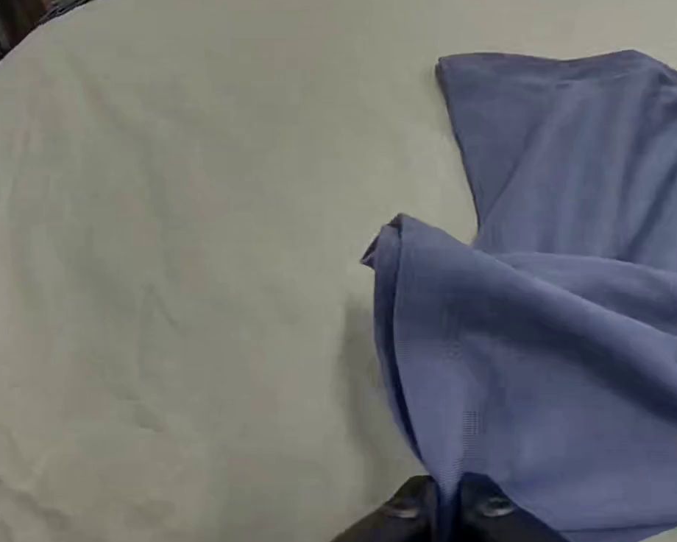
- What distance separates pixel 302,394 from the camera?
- 178 millimetres
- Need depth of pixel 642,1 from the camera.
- 394 millimetres
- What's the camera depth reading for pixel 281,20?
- 401 millimetres
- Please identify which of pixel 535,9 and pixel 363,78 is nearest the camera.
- pixel 363,78
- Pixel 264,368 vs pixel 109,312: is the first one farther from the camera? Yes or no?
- no
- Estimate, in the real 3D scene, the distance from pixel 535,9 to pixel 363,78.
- 241 millimetres
